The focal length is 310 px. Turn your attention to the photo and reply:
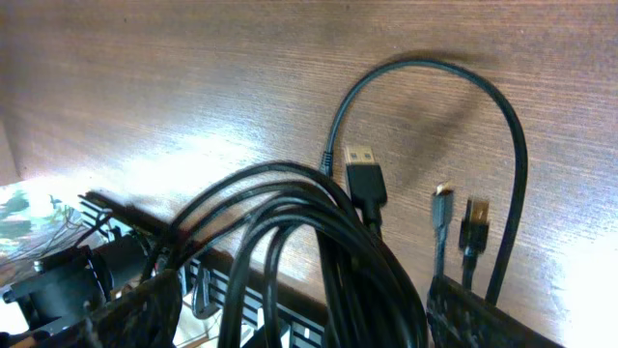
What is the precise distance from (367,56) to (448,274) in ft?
0.616

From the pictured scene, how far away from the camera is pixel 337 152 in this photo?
0.282 meters

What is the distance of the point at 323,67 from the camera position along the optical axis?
0.873 feet

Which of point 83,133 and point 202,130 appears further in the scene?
point 83,133

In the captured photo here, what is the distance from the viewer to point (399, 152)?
0.826ft

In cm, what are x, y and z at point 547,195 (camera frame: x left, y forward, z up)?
(-16.0, 20.6, -1.5)

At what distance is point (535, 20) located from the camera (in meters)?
0.186

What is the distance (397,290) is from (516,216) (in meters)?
0.160

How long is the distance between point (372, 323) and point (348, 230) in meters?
0.033

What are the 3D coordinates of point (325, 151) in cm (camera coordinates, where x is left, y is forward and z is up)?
(-1.8, 28.4, 2.0)

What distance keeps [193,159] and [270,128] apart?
0.441ft

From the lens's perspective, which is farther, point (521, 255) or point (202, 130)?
point (202, 130)

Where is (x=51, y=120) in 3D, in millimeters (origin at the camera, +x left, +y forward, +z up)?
(477, 582, 99)

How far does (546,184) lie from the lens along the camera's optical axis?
20.5 centimetres

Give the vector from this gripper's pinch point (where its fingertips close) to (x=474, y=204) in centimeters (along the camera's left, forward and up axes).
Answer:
(-12.5, 13.7, 1.2)

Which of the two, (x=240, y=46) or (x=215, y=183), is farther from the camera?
(x=215, y=183)

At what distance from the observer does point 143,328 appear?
74mm

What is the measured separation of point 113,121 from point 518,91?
19.83 inches

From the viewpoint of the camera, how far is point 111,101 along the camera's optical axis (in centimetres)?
45.6

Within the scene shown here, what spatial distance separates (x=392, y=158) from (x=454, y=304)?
0.611 ft

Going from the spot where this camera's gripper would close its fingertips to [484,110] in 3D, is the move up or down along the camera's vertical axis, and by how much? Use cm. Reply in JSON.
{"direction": "up", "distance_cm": 7.8}

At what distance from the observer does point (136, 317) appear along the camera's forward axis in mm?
71

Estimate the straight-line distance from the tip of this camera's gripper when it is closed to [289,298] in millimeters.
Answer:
288

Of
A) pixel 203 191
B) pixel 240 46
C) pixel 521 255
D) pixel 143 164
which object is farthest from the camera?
pixel 143 164

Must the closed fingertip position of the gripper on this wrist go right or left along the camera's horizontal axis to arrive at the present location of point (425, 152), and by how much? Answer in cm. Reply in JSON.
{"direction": "right", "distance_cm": 9.2}

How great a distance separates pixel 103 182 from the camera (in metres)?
0.535

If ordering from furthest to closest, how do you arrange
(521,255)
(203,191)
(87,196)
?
(87,196) → (203,191) → (521,255)
